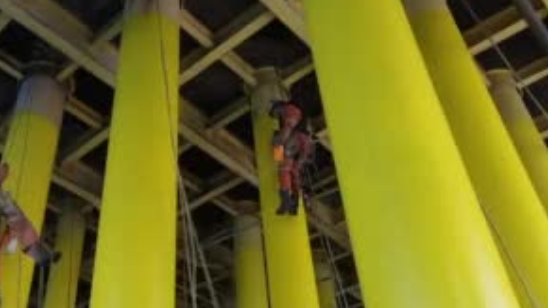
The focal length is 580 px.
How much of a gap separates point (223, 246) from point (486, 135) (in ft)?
20.2

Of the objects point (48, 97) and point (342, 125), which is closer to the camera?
point (342, 125)

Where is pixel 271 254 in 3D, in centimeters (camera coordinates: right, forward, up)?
(-6, 682, -115)

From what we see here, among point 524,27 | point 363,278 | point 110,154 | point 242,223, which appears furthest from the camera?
point 242,223

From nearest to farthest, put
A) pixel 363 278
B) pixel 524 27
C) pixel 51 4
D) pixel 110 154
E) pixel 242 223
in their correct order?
pixel 363 278
pixel 110 154
pixel 51 4
pixel 524 27
pixel 242 223

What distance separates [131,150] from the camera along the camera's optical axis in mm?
4377

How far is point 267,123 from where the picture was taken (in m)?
7.21

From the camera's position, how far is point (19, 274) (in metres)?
5.52

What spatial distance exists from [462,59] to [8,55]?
199 inches

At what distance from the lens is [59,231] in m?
8.64

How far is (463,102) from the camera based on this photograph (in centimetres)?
551

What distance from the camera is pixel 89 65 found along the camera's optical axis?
6.46 m

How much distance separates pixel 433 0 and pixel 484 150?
185cm

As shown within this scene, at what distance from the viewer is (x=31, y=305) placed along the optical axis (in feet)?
35.4

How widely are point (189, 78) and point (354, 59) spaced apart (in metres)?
4.18

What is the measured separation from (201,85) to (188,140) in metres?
0.79

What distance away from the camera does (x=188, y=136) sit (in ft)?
25.7

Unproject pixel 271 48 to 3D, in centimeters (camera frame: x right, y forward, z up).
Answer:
(-6, 739, 132)

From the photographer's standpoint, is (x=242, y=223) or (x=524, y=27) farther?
(x=242, y=223)

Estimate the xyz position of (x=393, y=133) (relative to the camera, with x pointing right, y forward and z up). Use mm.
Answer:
(542, 2878, 98)

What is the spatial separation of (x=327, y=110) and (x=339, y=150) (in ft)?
0.97

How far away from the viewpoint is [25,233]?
5010 millimetres

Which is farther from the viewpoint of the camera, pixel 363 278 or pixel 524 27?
pixel 524 27
